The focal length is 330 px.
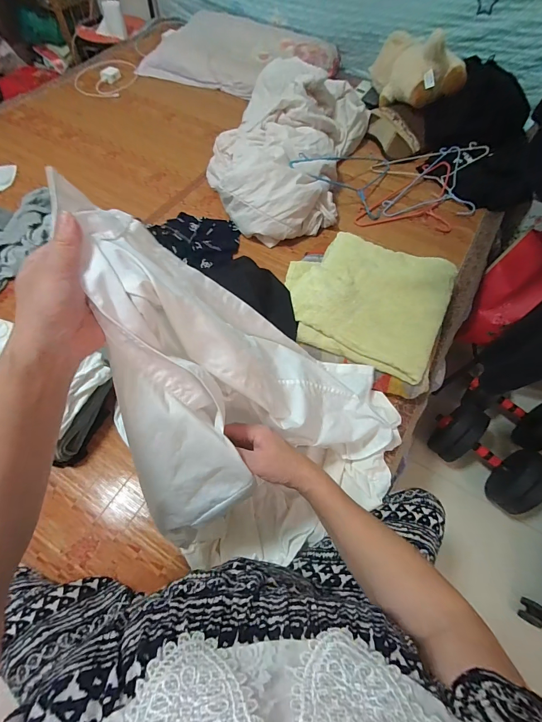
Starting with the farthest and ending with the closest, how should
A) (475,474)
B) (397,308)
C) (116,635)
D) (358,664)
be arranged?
(475,474) → (397,308) → (116,635) → (358,664)

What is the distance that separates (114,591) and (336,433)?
0.440 meters

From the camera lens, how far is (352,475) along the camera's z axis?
0.640 metres

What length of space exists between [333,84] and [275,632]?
136.4cm

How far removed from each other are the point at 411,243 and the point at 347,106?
0.533m

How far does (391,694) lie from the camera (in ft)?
0.643

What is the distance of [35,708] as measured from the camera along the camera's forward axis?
0.201 m

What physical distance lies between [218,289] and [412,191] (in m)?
0.896

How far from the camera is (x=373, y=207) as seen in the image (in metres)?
0.998

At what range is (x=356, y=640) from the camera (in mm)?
231

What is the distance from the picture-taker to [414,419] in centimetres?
71.6

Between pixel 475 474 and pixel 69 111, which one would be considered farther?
pixel 69 111

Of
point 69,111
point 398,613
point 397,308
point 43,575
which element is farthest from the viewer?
point 69,111

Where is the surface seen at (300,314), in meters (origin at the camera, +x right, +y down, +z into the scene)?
(0.063, -0.100, 0.714)

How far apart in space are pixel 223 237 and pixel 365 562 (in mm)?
840

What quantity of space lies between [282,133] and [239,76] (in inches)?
24.31

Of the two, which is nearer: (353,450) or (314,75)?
(353,450)

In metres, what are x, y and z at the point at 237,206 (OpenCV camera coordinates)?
(-0.092, -0.420, 0.897)

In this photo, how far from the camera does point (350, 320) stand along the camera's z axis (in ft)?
2.315

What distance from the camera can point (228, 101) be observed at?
4.070 feet

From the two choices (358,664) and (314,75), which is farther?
(314,75)

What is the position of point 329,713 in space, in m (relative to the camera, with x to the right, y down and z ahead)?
(0.032, 0.193, 0.181)

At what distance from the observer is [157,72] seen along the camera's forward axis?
4.195 ft
